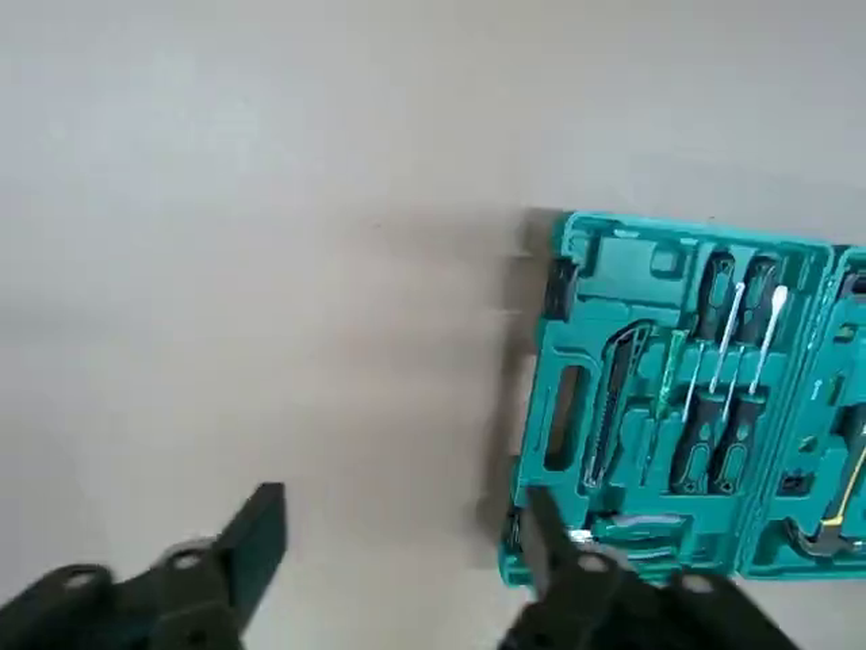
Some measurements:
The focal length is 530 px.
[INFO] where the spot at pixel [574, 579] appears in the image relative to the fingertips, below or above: below
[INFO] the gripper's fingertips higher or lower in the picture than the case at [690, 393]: lower
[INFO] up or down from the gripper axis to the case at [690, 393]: down
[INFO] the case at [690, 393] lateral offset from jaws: right 0.238 m
